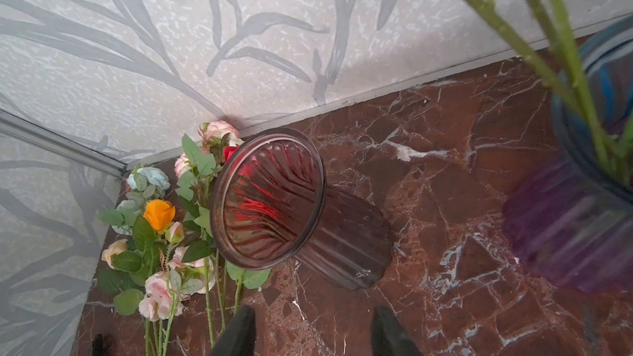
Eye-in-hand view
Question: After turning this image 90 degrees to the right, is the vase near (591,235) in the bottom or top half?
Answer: bottom

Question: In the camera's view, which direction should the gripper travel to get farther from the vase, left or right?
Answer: left

